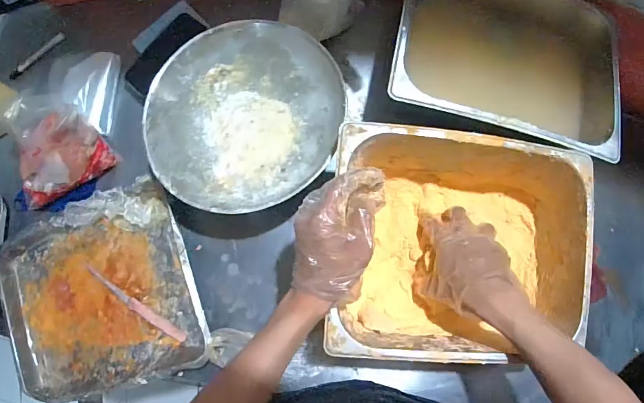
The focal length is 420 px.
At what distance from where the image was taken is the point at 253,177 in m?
0.616

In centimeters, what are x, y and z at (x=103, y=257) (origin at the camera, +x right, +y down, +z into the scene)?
(-35.0, 7.7, 60.7)

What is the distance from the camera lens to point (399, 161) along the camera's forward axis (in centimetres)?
59.1

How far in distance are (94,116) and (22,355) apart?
16.61 inches

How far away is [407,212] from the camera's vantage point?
595 mm

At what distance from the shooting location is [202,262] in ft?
1.985

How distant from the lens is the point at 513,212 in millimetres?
592

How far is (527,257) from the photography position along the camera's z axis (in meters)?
0.570

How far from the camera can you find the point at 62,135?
569 mm

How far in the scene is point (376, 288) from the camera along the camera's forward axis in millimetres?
574

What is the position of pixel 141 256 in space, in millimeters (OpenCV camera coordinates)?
(-277, 76, 604)

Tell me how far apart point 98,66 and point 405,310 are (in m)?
0.628

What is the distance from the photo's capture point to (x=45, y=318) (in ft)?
1.925

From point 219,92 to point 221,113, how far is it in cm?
3.3

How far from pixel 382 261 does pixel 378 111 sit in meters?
0.231

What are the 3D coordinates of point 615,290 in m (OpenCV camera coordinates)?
(0.678, 0.181, 0.790)
